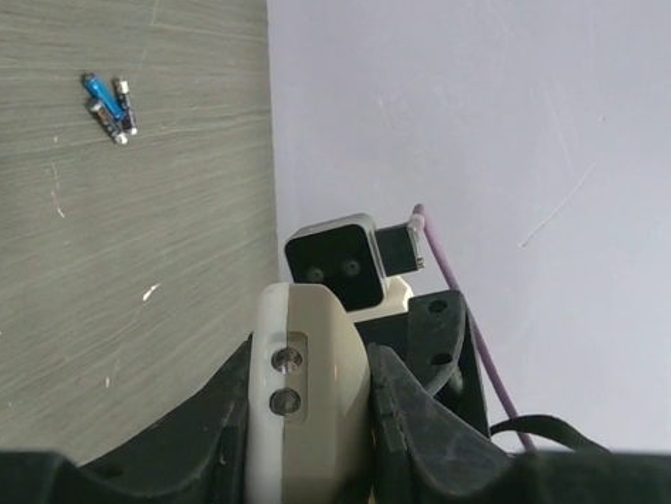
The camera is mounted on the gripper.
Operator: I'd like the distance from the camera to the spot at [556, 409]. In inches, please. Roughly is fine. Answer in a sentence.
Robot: In this image, the depth of the spot at [556, 409] is roughly 31 inches.
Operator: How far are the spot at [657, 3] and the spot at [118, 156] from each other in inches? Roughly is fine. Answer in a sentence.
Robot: The spot at [118, 156] lies at a distance from the spot at [657, 3] of about 22 inches.
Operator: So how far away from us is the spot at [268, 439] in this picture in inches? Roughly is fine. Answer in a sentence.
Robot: The camera's distance to the spot at [268, 439] comes out to 4 inches.
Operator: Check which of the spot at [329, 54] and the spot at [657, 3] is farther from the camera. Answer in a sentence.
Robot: Of the spot at [329, 54] and the spot at [657, 3], the camera is farther from the spot at [329, 54].
